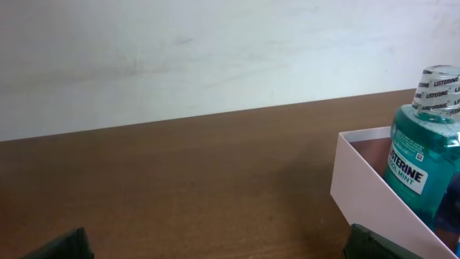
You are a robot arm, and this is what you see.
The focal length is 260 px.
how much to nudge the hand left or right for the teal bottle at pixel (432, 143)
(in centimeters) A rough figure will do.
17 right
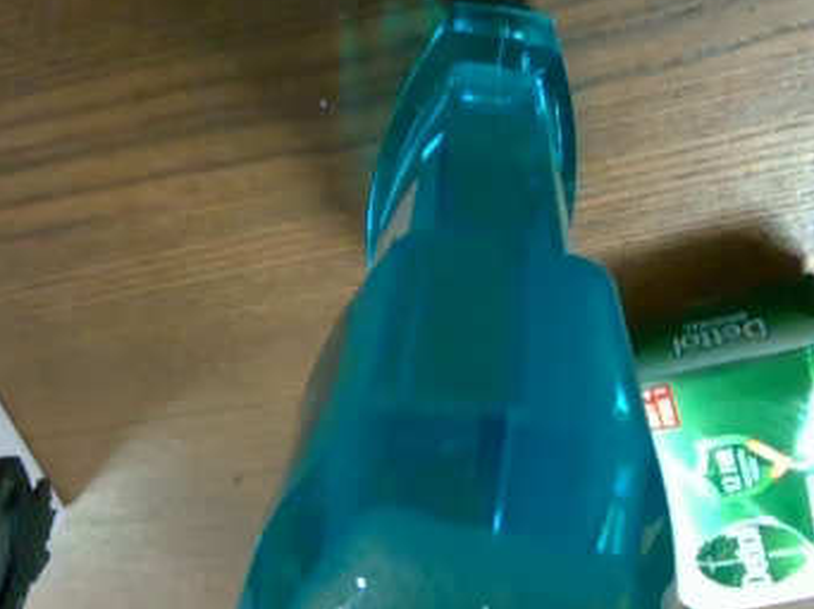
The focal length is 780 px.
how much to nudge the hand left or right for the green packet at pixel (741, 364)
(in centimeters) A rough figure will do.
7 right
